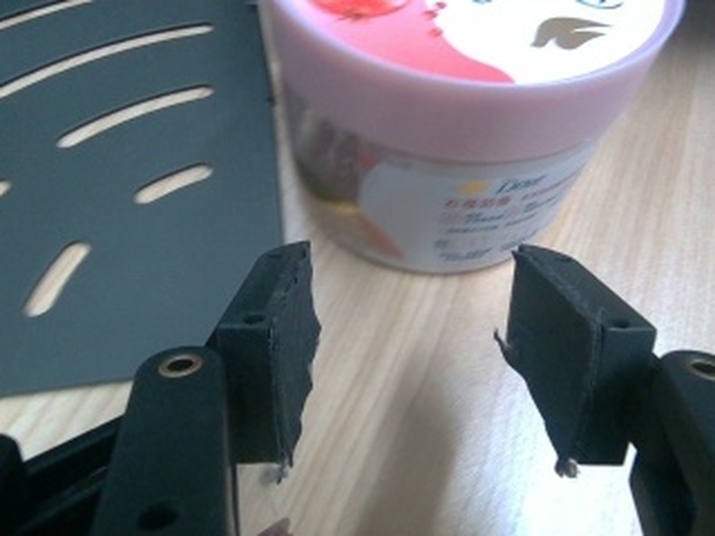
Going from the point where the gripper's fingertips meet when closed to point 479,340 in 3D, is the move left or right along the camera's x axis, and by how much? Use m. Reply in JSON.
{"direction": "right", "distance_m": 0.022}

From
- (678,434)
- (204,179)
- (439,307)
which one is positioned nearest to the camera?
(678,434)

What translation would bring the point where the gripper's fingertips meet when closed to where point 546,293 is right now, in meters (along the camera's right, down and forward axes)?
(0.022, -0.003, -0.025)

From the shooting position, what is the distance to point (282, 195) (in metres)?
0.163

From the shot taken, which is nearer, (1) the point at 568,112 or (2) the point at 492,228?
(1) the point at 568,112

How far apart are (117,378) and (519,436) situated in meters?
0.106

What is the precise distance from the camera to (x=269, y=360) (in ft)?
0.238

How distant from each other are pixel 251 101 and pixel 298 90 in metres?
0.073

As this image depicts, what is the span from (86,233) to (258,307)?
10.4 cm

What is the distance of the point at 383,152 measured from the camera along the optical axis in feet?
0.367

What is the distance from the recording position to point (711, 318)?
0.143 meters

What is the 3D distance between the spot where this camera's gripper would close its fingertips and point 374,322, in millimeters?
28

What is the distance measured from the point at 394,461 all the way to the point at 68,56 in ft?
0.647

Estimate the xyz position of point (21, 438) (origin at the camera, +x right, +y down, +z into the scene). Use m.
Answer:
(-0.084, 0.043, 0.122)

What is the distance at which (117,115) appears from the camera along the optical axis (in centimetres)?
18.0

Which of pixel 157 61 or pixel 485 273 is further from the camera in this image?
pixel 157 61

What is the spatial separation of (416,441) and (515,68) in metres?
0.089

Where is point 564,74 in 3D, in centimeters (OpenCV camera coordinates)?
(4.0, -3.8, 9.3)

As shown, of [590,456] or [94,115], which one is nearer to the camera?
[590,456]

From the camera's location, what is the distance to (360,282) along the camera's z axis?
0.480ft

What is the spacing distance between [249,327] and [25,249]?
0.116 m

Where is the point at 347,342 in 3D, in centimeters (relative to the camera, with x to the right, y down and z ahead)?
(-0.3, 2.1, 13.6)

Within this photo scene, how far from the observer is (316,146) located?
12.7 cm

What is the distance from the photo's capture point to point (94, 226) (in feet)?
0.506

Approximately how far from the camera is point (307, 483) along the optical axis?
0.117m

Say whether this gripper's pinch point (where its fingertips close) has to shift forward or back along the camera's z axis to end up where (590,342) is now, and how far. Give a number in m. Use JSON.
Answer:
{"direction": "back", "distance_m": 0.039}

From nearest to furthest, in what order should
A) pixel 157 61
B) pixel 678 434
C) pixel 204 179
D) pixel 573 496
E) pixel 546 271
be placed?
pixel 678 434 < pixel 546 271 < pixel 573 496 < pixel 204 179 < pixel 157 61
